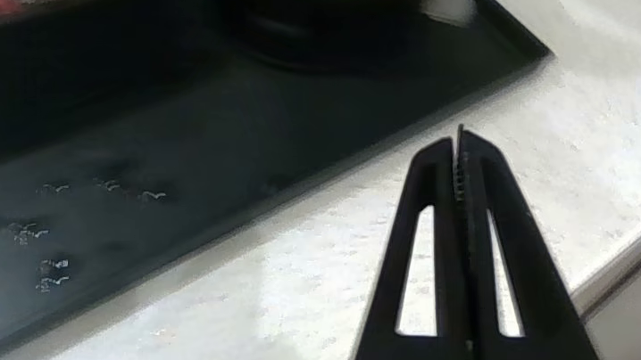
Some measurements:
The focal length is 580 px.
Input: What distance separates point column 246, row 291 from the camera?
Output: ~26.1 centimeters
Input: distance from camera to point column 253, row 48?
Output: ~32.2 centimeters
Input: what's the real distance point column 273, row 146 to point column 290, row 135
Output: ~1.1 centimeters
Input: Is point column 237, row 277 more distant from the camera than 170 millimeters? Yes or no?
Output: yes
